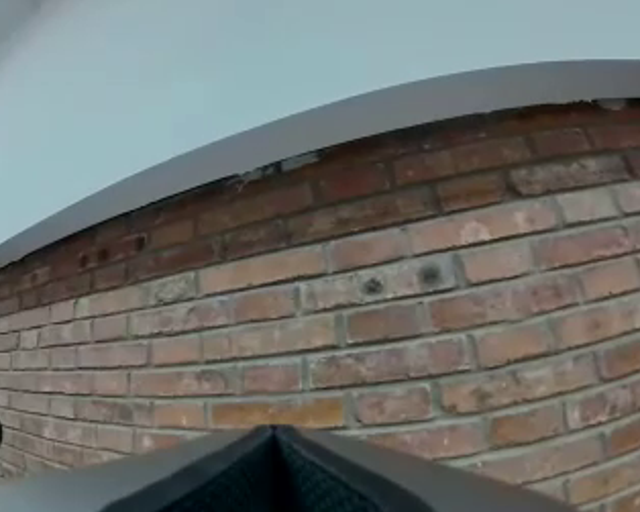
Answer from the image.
Q1. What's the depth to pixel (274, 27) (centimetres)? Digits only.
A1. 43.9

Q2. Depth to pixel (549, 335), please. Give it in centimetres. Digits only.
A2. 39.9

Q3. Checking: how far is pixel (164, 231) from my camera right now (centimetres)? Digits only.
A3. 59.3

